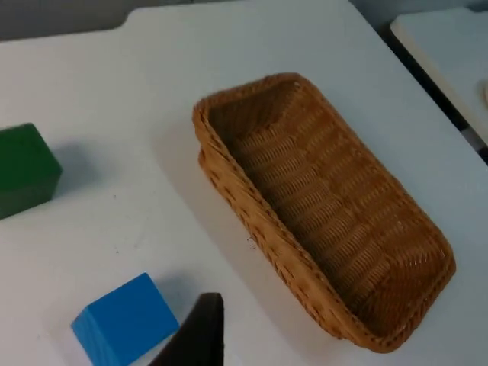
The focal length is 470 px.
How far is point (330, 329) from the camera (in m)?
0.450
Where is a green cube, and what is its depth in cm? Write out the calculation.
Pixel: (23, 171)
Opposite edges: (31, 123), (31, 207)
Apparent size = 207 − 123 = 84 px
Actual size ≈ 6.9 cm
Depth = focal length × actual size ÷ apparent size = 470 × 6.9 ÷ 84 = 38.6 cm
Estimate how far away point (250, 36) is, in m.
0.707
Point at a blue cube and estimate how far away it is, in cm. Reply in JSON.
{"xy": [126, 321], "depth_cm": 33.3}
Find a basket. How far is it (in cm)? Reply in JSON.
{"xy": [229, 187], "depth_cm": 47.1}
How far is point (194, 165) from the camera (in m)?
0.512
